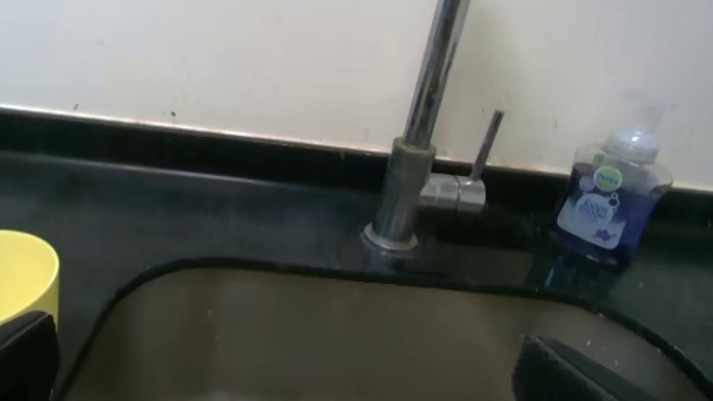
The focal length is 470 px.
Q1. If every pixel's x is replaced by image width minus x, does the soap bottle seen at (x=620, y=181) then sit to the right or left of the faucet?
A. left
B. right
A1. A

Q2. If the picture were reflected across its vertical centre line, is the faucet then to the left or right of the soap bottle seen at (x=620, y=181)?
A. right
B. left
A2. A

